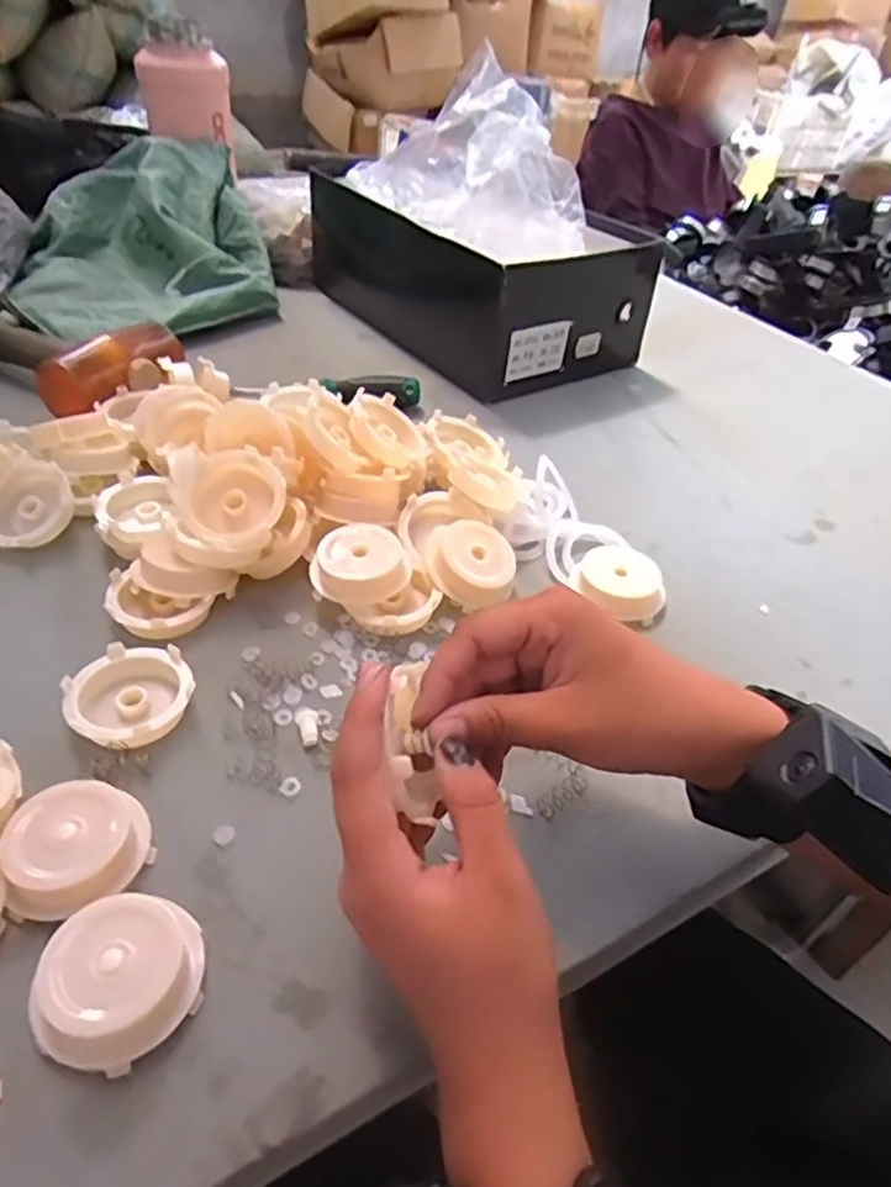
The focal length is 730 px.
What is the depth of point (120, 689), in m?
0.35
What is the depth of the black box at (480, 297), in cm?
73.1
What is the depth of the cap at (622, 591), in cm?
45.5
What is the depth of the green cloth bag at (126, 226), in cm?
74.1
